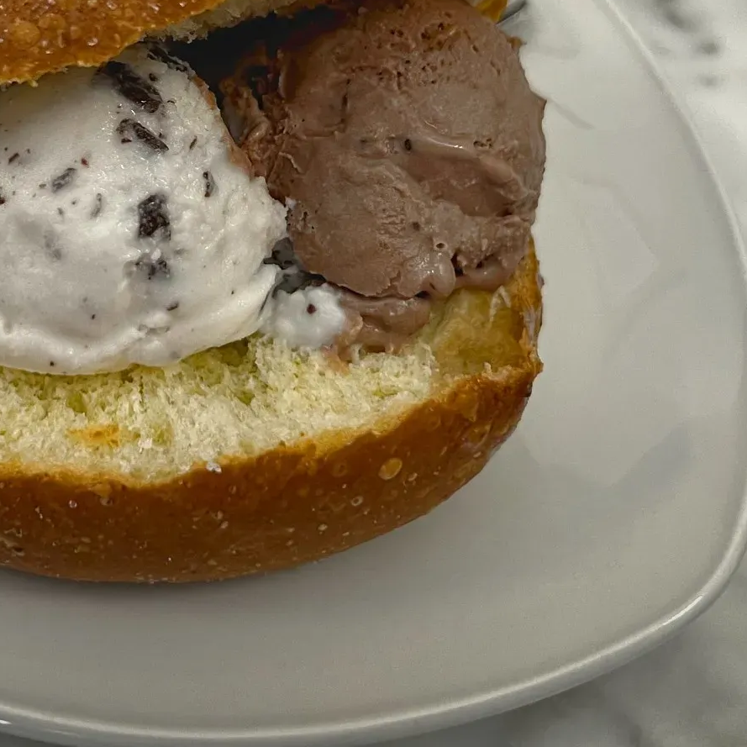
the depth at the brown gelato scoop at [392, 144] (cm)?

23.6 centimetres

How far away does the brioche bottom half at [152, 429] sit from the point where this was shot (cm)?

22.8 centimetres

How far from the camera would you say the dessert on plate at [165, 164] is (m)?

0.227 metres

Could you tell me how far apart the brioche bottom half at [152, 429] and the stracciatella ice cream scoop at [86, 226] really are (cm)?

3.1 centimetres

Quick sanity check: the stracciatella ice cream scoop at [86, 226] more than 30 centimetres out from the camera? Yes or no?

no

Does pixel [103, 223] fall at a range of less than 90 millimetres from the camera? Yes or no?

no

